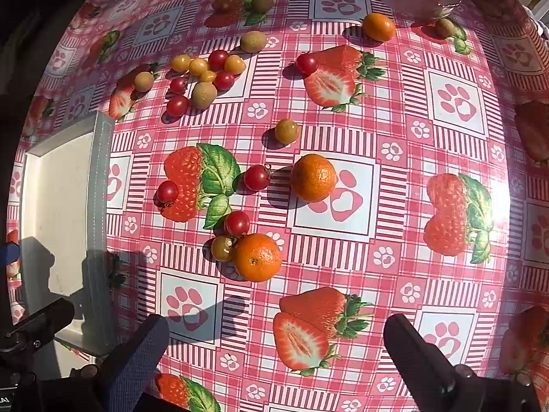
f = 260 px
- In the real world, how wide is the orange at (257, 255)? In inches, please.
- Approx. 1.5 inches
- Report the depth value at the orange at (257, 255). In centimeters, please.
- Approx. 19.3 centimeters
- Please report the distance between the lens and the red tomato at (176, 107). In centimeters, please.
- Approx. 21.9 centimeters
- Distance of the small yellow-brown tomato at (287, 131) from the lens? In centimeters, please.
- Approx. 20.0 centimeters
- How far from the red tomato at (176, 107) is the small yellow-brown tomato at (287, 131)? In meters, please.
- Approx. 0.120 meters
